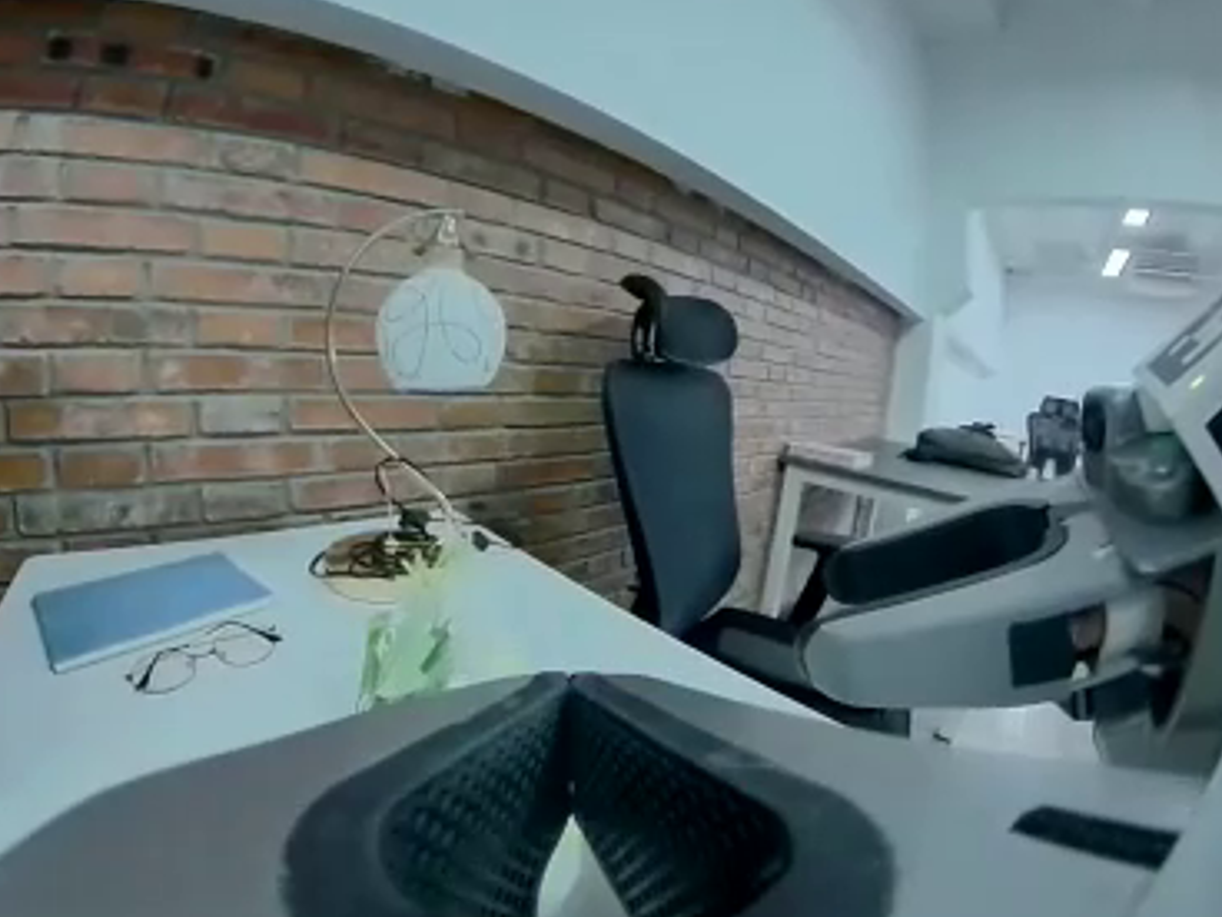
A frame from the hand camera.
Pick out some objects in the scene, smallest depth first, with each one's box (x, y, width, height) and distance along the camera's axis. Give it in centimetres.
- eyeglasses: [126, 621, 156, 73], 31.0 cm
- white globe table lamp: [319, 209, 189, 372], 43.6 cm
- black office chair: [601, 276, 306, 458], 86.8 cm
- white desk: [760, 439, 293, 176], 135.5 cm

